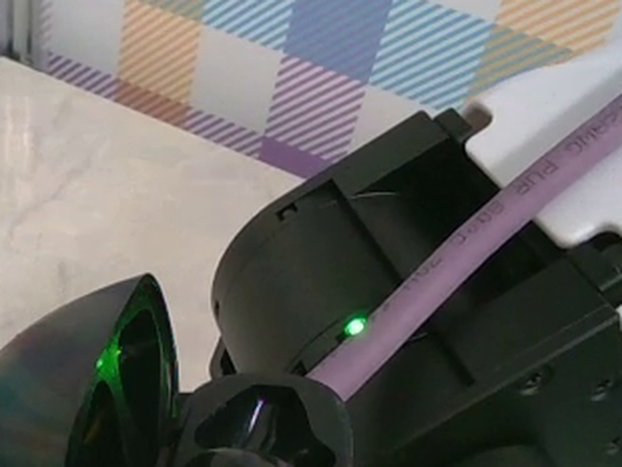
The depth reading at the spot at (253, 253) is 16.3 centimetres.
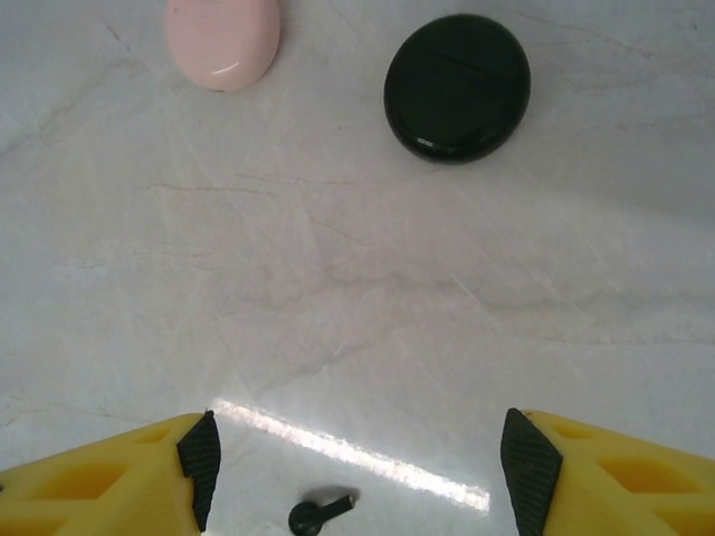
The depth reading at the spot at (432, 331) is 17.6 centimetres.
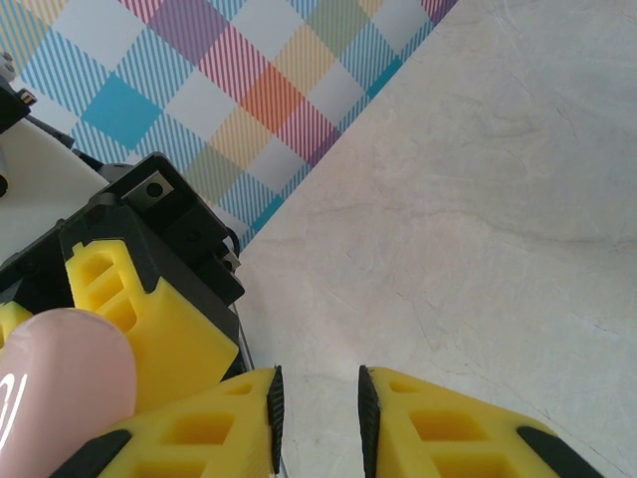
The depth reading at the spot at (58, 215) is 14.4 centimetres.
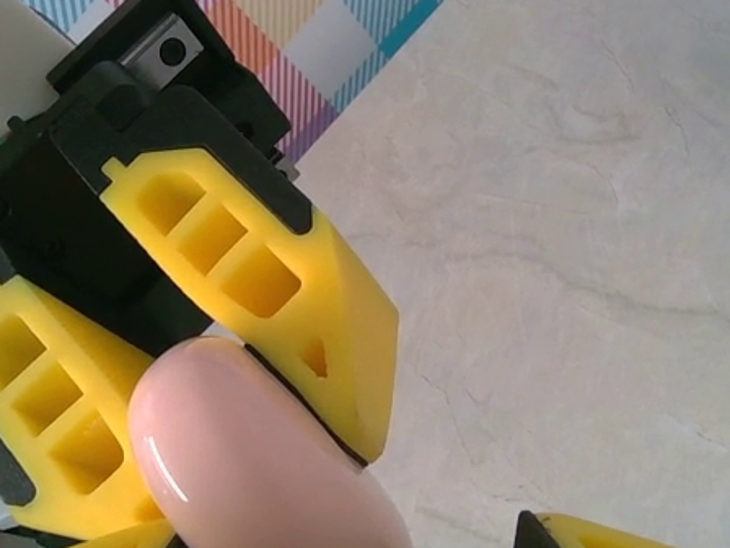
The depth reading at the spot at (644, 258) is 43.0 centimetres.
